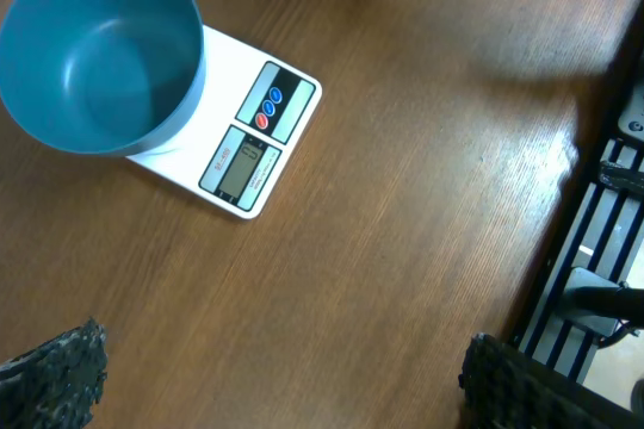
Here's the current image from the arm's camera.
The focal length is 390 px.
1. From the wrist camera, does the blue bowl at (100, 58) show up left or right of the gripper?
Left
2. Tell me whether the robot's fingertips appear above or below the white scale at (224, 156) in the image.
Below
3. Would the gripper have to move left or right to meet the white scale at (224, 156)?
Left
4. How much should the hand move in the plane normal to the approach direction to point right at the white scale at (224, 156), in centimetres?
Left: 6.2 cm / down: 3.9 cm
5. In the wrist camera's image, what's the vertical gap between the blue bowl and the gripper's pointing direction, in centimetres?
Up: 4.5 cm
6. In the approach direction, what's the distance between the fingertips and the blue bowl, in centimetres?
Around 32.0 cm
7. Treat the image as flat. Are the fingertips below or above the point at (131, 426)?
Above
